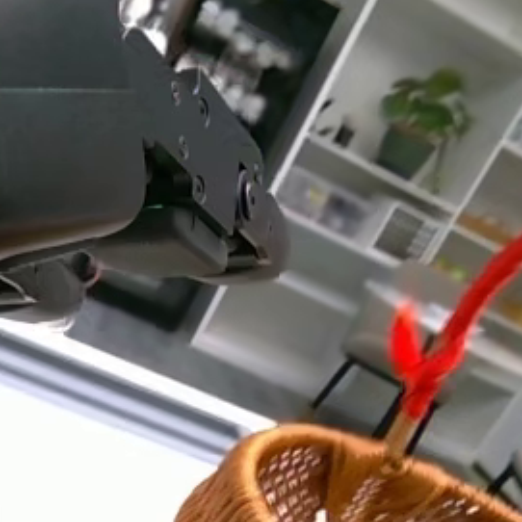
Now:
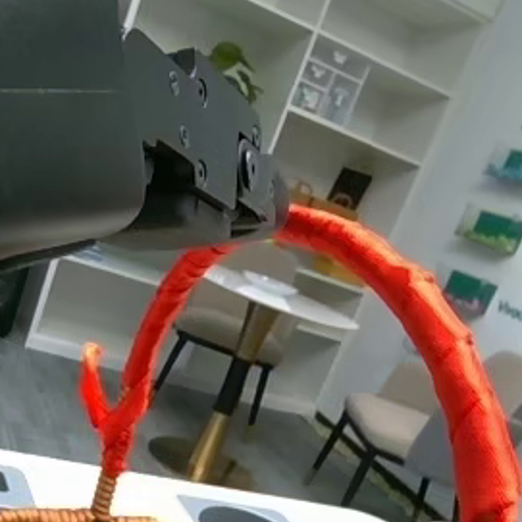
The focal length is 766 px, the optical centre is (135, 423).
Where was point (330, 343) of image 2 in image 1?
[503, 393]
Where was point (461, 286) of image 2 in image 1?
out of view
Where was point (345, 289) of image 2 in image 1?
out of view
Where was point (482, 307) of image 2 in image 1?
out of view
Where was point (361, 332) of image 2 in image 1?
out of view
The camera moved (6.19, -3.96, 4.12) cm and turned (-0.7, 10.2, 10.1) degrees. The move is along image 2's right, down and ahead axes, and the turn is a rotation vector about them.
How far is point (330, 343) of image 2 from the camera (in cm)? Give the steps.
Match in image 1: (503, 393)
Lens distortion: small
With the camera's turn undone = (503, 393) rotated by (0.7, -10.2, -10.1) degrees = (337, 337)
Disparity in x = 337 - 330 = 7 px, too small to triangulate
Depth by eye ≈ 400.8 cm
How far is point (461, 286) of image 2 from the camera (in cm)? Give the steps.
Match in image 1: out of view, so can't triangulate
Depth by eye ≈ 336.1 cm
